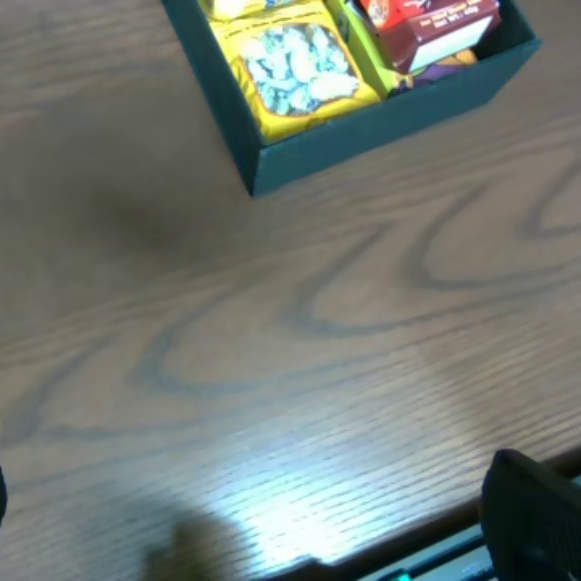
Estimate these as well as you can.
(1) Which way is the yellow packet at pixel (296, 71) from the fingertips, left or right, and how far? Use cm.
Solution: 4.1 centimeters to the right
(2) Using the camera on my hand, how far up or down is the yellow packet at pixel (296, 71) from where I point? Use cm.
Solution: 4.9 centimeters up
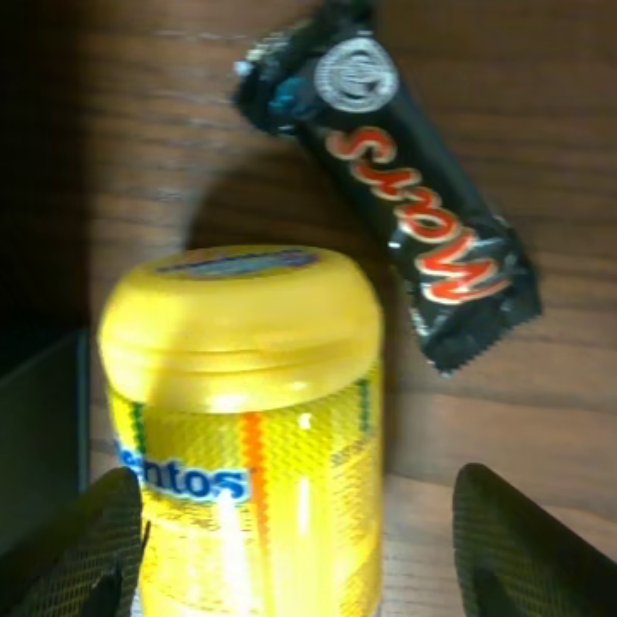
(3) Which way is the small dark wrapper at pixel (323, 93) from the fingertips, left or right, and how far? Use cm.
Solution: 0.7 centimeters to the right
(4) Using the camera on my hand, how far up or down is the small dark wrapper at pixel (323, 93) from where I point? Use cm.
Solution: 6.3 centimeters up
